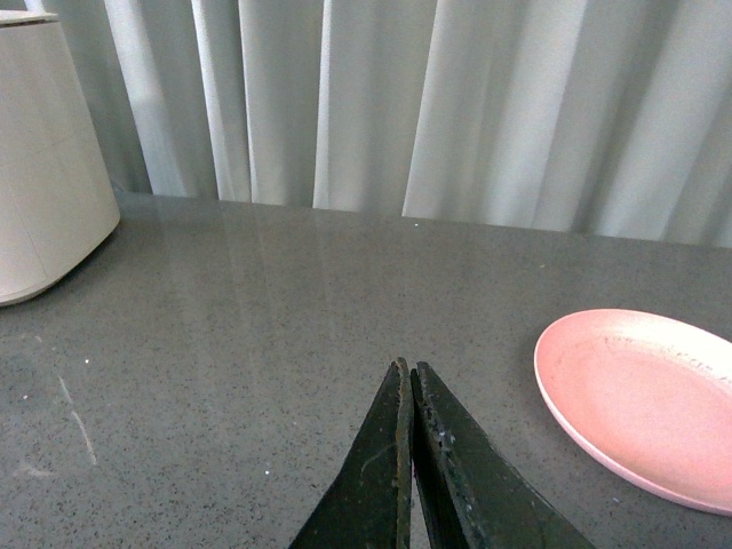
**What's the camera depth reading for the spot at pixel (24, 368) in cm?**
~44.0 centimeters.

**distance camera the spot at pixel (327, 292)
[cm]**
~56.0 centimeters.

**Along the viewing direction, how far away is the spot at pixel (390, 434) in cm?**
~7.5 centimeters.

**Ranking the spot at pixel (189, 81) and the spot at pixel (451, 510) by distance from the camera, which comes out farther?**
The spot at pixel (189, 81).

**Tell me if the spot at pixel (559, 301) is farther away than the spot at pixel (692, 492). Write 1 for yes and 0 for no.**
1

